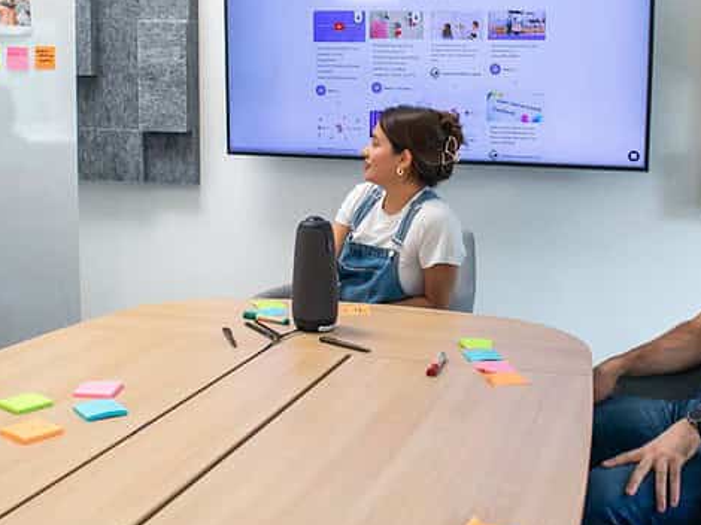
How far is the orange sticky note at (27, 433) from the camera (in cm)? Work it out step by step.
Edges: (1, 436), (62, 426)
Actual span ≈ 9.6 cm
Span in the image = √((62 - 1)² + (436 - 426)²) = 62 px
Focal length ≈ 1020 px
Distance = focal length · actual span / span in the image = 1020 · 9.6 / 62 = 157.9 cm
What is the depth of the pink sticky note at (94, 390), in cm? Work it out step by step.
Edges: (74, 390), (123, 389)
Actual span ≈ 8.8 cm
Span in the image = √((123 - 74)² + (390 - 389)²) = 49 px
Distance = focal length · actual span / span in the image = 1020 · 8.8 / 49 = 183.2 cm
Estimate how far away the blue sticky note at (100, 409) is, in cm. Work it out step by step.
Edges: (74, 412), (126, 407)
Actual span ≈ 8.7 cm
Span in the image = √((126 - 74)² + (412 - 407)²) = 52 px
Distance = focal length · actual span / span in the image = 1020 · 8.7 / 52 = 170.7 cm
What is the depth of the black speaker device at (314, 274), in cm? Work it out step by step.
Edges: (315, 216), (314, 333)
Actual span ≈ 26.0 cm
Span in the image = √((315 - 314)² + (333 - 216)²) = 117 px
Distance = focal length · actual span / span in the image = 1020 · 26.0 / 117 = 226.7 cm
